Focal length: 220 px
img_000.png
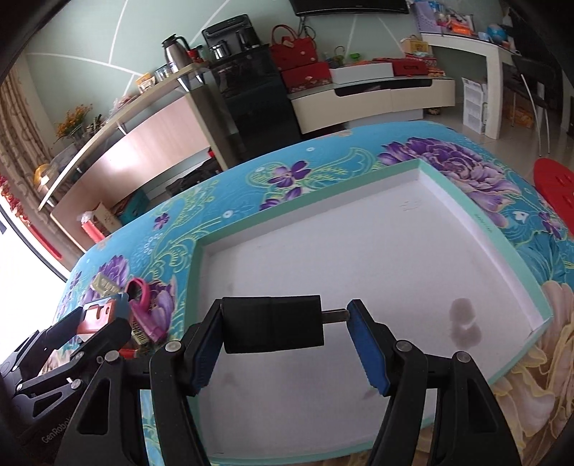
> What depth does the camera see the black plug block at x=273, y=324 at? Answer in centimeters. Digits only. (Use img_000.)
10
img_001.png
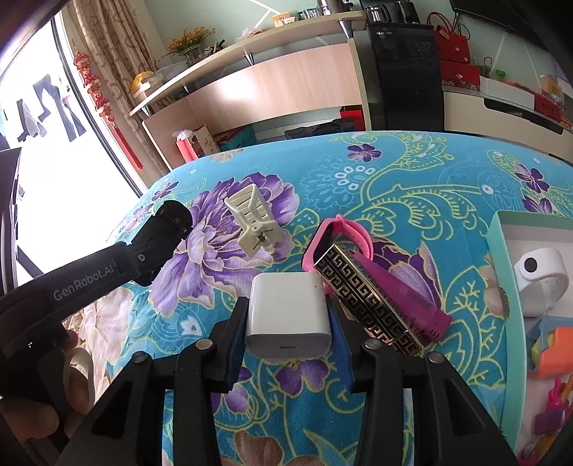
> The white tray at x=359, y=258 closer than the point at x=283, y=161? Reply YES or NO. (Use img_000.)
YES
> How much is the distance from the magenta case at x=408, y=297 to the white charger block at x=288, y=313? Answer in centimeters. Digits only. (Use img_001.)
7
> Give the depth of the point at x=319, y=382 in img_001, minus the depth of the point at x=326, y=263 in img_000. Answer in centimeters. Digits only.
-9
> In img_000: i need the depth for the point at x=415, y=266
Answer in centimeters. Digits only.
17
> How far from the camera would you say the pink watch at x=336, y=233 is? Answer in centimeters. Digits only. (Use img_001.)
17
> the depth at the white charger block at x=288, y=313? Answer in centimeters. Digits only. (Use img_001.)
10
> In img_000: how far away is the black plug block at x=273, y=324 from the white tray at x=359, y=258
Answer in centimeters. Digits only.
12
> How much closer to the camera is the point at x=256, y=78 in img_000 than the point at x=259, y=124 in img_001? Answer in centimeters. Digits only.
62
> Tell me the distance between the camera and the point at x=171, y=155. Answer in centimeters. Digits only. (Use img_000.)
122
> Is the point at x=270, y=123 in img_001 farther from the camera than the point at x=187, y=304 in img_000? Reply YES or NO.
YES
